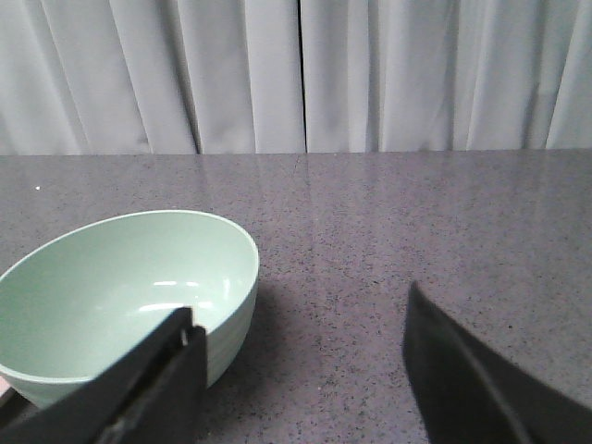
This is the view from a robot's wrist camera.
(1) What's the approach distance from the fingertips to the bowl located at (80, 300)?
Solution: Approximately 25.4 centimeters.
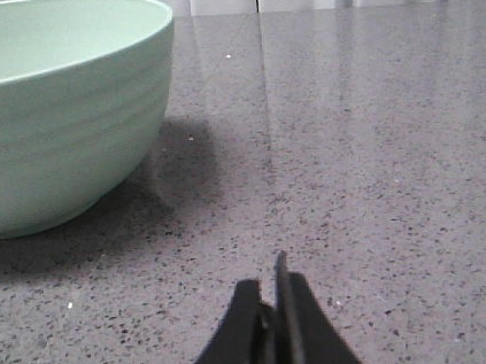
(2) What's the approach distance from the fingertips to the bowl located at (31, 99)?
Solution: Approximately 12.1 centimeters.
